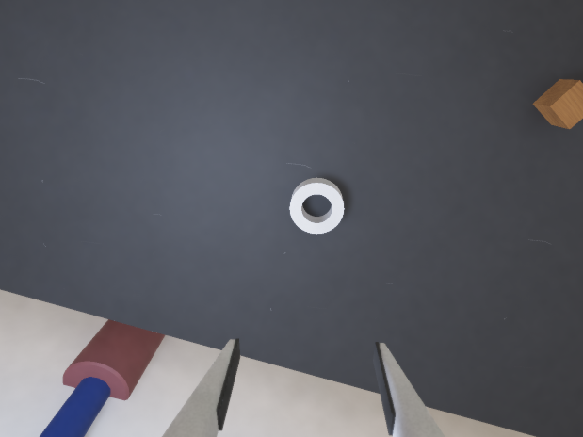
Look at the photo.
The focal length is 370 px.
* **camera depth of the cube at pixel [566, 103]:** 12.7 in
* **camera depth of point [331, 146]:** 15.0 in
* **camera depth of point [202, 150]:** 15.4 in
